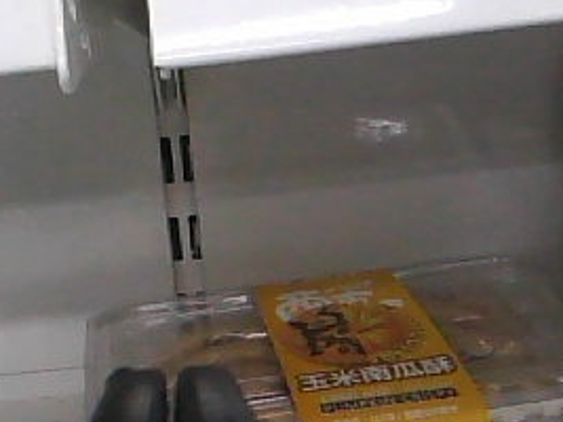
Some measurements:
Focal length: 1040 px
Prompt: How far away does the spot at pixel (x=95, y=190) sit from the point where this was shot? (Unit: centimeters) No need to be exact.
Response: 59 centimeters

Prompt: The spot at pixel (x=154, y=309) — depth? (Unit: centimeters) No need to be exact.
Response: 54 centimeters

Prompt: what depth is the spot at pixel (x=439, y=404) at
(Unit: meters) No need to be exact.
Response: 0.42 meters

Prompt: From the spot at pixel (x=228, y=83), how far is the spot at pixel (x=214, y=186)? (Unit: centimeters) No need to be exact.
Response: 6 centimeters

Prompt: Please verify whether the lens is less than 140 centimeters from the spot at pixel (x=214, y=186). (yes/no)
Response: yes

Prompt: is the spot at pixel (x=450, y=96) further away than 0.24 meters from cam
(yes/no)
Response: yes

